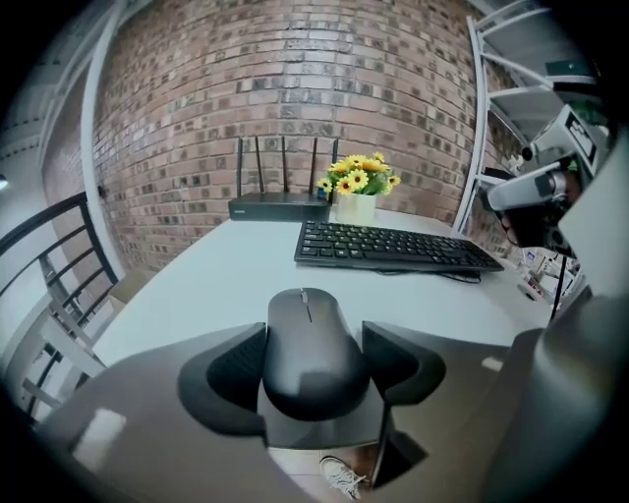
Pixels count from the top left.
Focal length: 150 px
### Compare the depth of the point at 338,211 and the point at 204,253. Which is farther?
The point at 338,211

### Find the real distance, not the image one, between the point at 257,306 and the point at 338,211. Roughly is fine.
30 centimeters

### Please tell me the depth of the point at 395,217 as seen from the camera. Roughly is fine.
49 centimeters

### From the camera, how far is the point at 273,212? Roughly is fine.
33 centimeters

